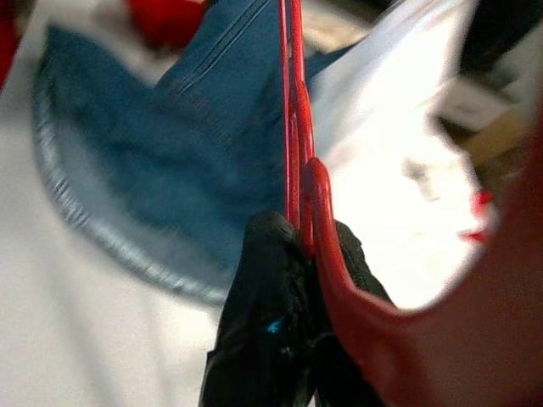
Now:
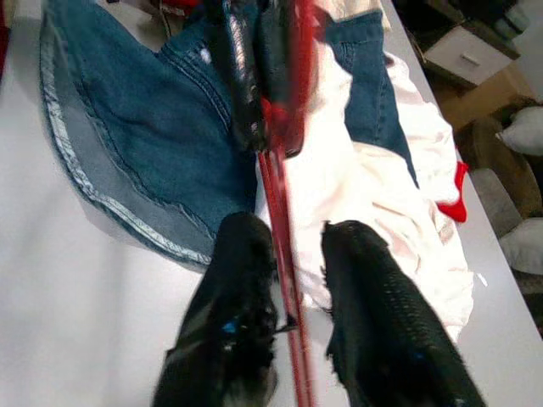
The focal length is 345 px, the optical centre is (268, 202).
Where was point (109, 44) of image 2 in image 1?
[106, 73]
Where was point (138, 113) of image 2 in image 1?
[134, 137]
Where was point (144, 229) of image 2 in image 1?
[135, 254]
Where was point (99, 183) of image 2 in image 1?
[89, 205]
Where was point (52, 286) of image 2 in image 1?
[22, 318]
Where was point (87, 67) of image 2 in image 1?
[82, 91]
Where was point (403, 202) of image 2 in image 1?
[423, 220]
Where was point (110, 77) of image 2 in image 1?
[106, 102]
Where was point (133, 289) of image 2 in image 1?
[119, 323]
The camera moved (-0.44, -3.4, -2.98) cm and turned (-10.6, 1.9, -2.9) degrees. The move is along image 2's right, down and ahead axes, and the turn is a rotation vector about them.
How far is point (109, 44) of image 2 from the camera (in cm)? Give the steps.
Same point in image 1: (106, 73)
Lens distortion: small
Corrected for the turn = (106, 73) rotated by (10.6, -1.9, 2.9) degrees = (84, -19)
Shift in y = -19 − 44 = -63 px
Pixels from centre = -19 − 202 = -221 px
Depth = (focal length × move down − pixels from centre × move ahead) ÷ shift = (345 × (-3.4) − (-221) × (-2.98)) ÷ (-63) = (-1173 − 658.58) ÷ (-63) = -1831.58 ÷ (-63) = 29.1 cm
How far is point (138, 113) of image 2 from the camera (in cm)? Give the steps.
Same point in image 1: (134, 137)
Lens distortion: small
Corrected for the turn = (134, 137) rotated by (10.6, -1.9, 2.9) degrees = (118, 59)
Shift in y = 59 − 113 = -54 px
Pixels from centre = 59 − 202 = -143 px
Depth = (focal length × move down − pixels from centre × move ahead) ÷ shift = (345 × (-3.4) − (-143) × (-2.98)) ÷ (-54) = (-1173 − 426.14) ÷ (-54) = -1599.14 ÷ (-54) = 29.6 cm
